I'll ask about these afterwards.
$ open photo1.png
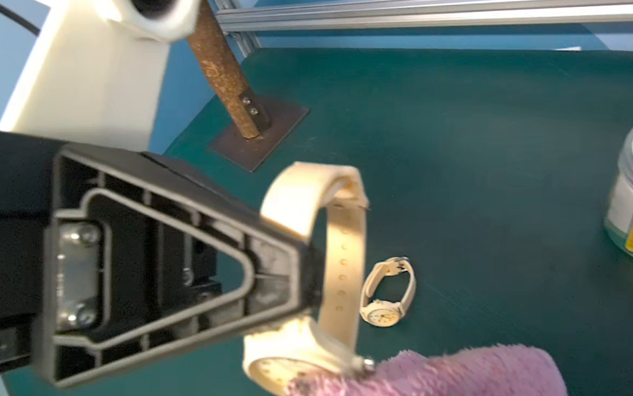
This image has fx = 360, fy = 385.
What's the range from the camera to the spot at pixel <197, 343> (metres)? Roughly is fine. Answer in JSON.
{"result_m": 0.10}
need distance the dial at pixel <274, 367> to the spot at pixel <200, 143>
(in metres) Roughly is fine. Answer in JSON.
{"result_m": 0.66}
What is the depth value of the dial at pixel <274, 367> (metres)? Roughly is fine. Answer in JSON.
{"result_m": 0.10}
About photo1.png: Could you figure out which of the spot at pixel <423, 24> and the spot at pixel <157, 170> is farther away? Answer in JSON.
{"result": "spot at pixel <423, 24>"}
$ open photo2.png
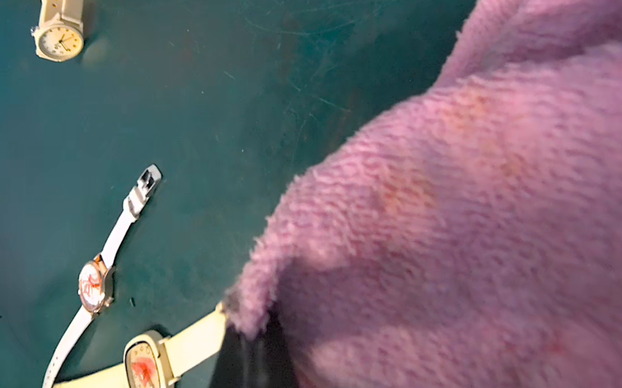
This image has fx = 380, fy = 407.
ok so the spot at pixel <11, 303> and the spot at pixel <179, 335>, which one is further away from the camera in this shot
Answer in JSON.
{"result": "spot at pixel <11, 303>"}
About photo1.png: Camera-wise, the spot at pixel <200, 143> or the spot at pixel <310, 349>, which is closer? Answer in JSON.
{"result": "spot at pixel <310, 349>"}
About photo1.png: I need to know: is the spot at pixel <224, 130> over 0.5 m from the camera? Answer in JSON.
{"result": true}
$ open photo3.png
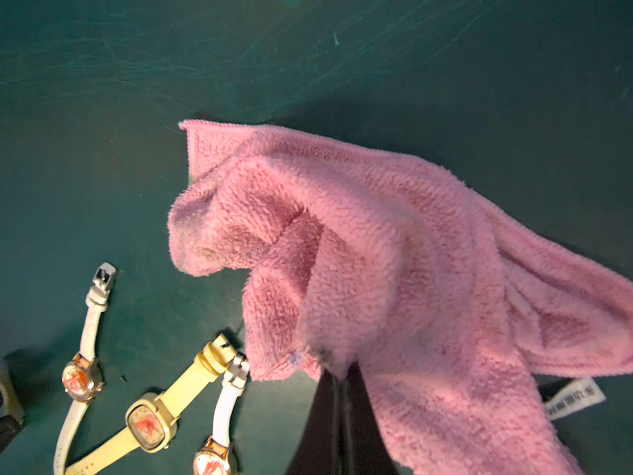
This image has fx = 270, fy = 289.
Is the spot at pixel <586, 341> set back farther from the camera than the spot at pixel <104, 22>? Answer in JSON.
{"result": false}
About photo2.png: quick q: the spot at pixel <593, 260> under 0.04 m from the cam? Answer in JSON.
{"result": false}
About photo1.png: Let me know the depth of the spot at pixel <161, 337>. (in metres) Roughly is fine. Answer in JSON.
{"result_m": 0.11}
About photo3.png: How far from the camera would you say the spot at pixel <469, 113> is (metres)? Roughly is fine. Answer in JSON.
{"result_m": 0.11}
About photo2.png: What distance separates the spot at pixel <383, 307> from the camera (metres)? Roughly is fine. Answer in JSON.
{"result_m": 0.10}
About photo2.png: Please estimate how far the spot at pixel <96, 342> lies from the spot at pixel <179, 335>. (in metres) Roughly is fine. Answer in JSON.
{"result_m": 0.08}
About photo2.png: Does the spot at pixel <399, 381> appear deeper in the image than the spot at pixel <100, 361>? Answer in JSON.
{"result": false}
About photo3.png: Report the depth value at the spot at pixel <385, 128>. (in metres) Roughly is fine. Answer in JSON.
{"result_m": 0.13}
